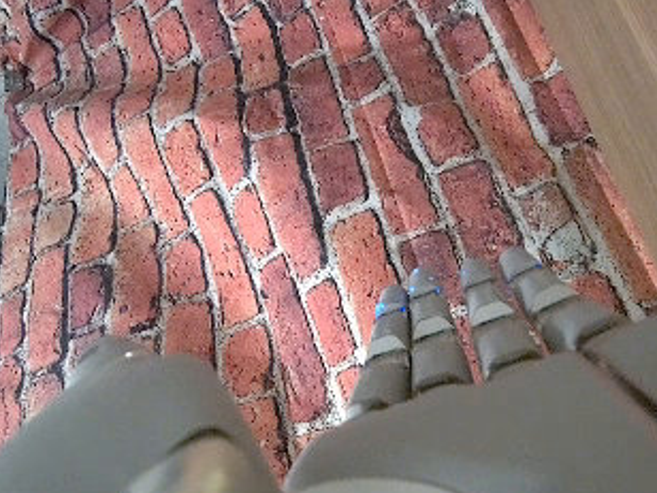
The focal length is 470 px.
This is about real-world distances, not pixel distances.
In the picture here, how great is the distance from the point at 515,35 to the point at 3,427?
31.73 inches

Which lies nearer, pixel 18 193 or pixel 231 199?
pixel 231 199

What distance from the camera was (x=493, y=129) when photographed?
1.855 feet

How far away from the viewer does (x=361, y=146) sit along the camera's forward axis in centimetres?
58.7

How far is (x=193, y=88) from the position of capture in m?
0.763

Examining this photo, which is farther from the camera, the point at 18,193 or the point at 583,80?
the point at 18,193

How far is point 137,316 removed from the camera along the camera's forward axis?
2.100 feet

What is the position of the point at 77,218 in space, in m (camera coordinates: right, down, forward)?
(-0.393, -0.038, 0.785)

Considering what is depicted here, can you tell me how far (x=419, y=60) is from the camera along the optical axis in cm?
63.8

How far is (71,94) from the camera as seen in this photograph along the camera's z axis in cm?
88.2

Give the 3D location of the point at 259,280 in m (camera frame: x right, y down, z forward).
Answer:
(-0.087, 0.042, 0.620)

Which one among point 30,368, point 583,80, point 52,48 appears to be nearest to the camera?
point 583,80

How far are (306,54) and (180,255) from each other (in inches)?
13.08

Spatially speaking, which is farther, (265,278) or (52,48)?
(52,48)

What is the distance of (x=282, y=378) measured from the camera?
571mm

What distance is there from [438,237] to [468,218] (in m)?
0.038

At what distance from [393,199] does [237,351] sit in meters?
0.261

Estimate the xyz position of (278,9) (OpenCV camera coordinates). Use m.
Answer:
(-0.076, -0.346, 0.786)

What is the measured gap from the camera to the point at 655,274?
459 mm

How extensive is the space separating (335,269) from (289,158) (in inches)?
6.21

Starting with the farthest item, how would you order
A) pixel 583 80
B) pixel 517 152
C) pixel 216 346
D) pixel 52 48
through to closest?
pixel 52 48, pixel 216 346, pixel 517 152, pixel 583 80

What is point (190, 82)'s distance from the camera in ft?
2.551

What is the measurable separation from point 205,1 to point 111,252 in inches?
16.58
